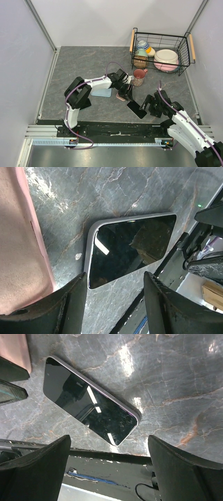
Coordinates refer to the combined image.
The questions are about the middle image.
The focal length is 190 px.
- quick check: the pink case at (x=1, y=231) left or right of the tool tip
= left
